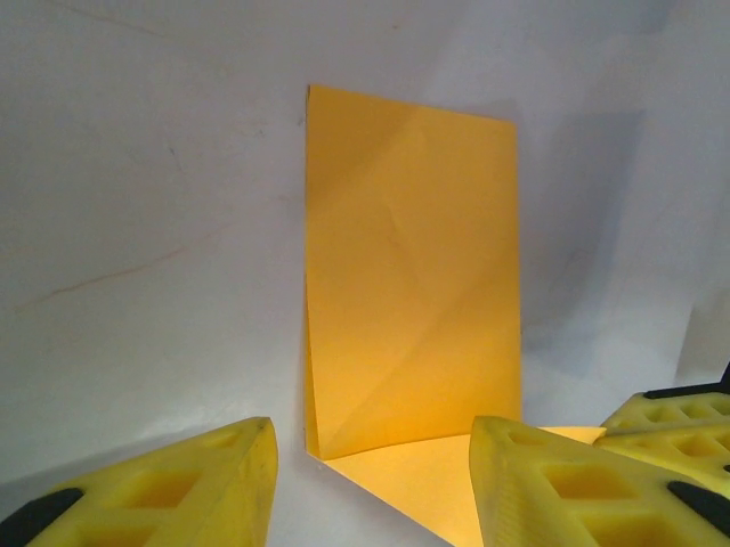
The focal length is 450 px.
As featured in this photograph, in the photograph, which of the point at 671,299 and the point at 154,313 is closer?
the point at 154,313

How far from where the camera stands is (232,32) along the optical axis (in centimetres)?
9.2

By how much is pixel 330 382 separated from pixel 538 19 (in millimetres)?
157

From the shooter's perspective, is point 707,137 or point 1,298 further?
point 707,137

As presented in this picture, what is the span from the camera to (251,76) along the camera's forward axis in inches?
3.82

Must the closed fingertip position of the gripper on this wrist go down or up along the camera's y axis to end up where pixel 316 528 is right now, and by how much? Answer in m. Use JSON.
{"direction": "down", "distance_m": 0.047}

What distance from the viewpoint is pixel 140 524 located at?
0.06 meters

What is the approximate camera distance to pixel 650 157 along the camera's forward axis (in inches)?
12.10

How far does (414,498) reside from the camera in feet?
0.58

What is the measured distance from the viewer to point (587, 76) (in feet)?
0.70

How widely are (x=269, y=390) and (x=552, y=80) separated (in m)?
0.17

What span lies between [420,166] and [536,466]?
0.10m

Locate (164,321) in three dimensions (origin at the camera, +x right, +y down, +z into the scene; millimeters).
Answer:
(-43, 10, 95)

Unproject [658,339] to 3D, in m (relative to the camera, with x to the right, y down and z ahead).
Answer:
(0.297, 0.067, 0.449)

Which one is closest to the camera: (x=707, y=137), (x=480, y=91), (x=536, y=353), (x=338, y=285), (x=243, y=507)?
(x=243, y=507)

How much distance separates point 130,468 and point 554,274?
21.4 cm

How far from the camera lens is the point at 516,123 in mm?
176

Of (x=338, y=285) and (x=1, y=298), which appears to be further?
(x=338, y=285)

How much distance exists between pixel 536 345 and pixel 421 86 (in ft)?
0.51

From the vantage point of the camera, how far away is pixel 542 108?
188mm

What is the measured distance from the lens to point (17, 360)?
78 mm

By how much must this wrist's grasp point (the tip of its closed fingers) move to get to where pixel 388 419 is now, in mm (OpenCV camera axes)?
(6, 16, 62)

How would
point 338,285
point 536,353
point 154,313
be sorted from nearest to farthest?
point 154,313 → point 338,285 → point 536,353

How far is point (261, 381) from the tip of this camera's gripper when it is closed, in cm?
3.7

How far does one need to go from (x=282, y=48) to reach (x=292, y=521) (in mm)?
130

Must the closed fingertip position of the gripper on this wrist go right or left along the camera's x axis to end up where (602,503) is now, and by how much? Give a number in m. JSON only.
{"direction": "right", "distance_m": 0.030}

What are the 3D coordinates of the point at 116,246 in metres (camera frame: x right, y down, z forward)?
(-0.048, -0.005, 0.085)
